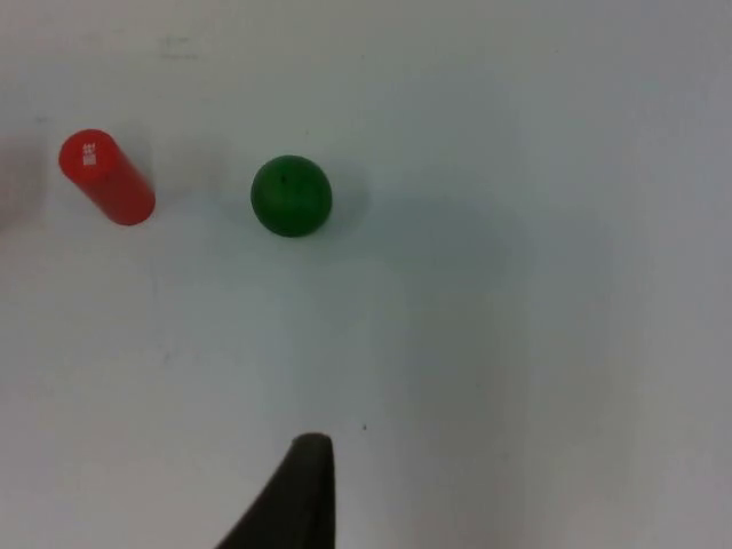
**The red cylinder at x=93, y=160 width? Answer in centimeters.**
Best guess: 2.7 centimeters.

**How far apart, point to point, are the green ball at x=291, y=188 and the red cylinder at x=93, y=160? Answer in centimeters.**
Around 9.7 centimeters, point to point.

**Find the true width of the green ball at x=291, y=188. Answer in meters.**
About 0.043 meters across.

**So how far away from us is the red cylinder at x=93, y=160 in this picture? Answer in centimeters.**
34.4 centimeters or so.

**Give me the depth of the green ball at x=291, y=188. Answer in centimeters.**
Somewhere near 36.3 centimeters.

